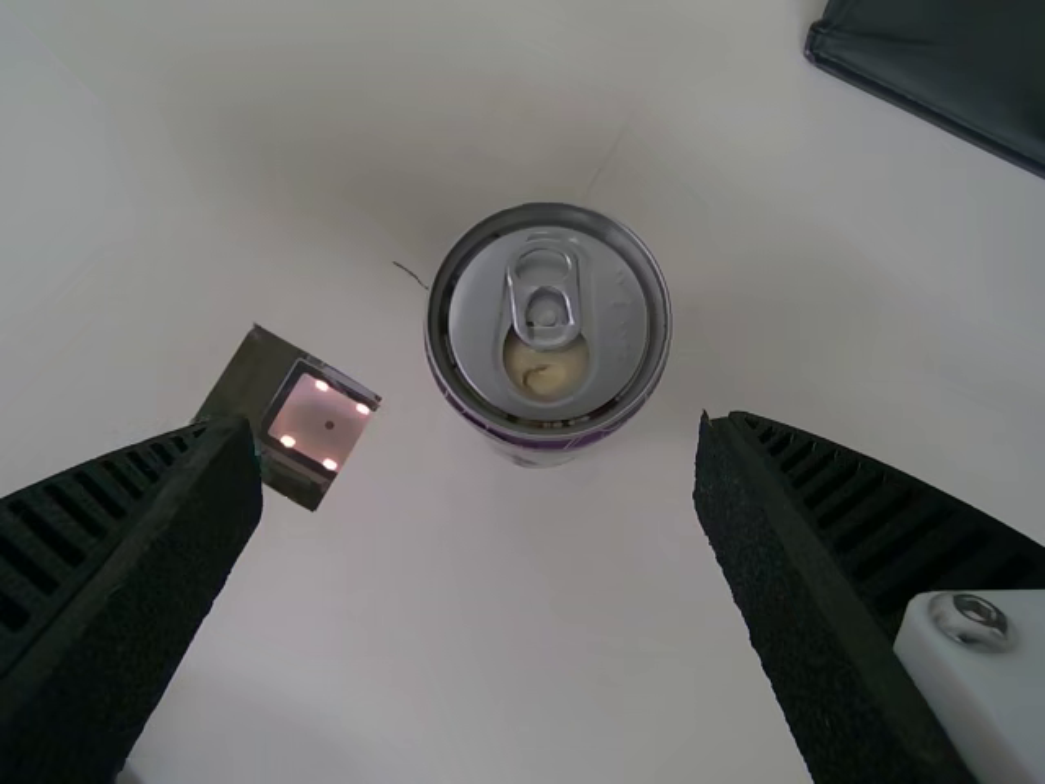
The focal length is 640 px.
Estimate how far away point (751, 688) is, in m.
0.27
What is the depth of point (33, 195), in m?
0.30
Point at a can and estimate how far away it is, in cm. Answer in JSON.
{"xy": [549, 306], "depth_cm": 14.1}
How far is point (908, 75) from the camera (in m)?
0.30
